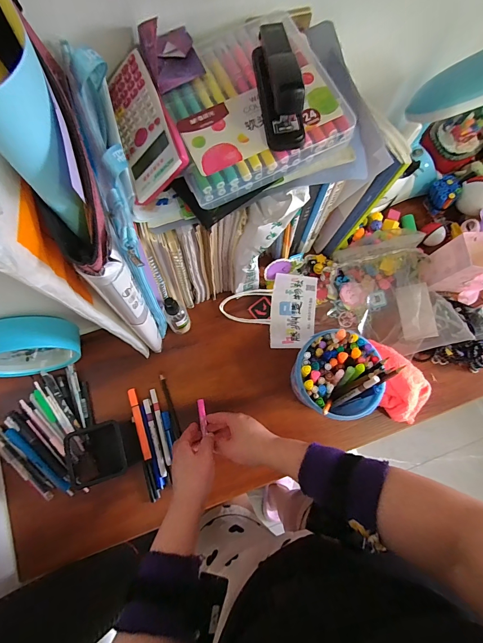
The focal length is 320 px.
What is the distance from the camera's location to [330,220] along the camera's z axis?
583mm

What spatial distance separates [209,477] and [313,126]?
0.441 m

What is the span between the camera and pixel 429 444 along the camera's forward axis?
1329mm

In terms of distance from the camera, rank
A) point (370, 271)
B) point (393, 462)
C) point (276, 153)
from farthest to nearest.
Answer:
point (393, 462) > point (370, 271) > point (276, 153)

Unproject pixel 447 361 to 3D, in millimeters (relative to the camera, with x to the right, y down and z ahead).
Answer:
(394, 76, 604)

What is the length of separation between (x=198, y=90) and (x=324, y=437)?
54.9 cm

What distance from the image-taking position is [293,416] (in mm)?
577

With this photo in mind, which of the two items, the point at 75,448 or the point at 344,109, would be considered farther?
the point at 75,448

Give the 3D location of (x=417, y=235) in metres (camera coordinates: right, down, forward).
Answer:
(0.333, -0.163, 0.599)

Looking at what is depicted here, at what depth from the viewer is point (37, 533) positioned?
53.5 cm

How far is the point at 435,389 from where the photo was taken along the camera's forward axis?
1.971ft

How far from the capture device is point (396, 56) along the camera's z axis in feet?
1.743

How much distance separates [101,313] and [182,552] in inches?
11.40

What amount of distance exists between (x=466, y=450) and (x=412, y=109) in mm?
1502

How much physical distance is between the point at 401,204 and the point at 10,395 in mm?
907

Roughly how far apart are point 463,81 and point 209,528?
80.1 centimetres

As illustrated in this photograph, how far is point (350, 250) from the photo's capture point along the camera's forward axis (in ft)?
2.034

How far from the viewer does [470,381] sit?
60.4 centimetres

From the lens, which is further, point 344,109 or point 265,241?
point 265,241

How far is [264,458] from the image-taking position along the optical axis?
420 millimetres

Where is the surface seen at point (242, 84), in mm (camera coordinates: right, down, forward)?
(2, -264, 353)

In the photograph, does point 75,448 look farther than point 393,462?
No

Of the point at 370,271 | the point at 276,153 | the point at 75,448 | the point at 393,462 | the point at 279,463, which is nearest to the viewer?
the point at 276,153
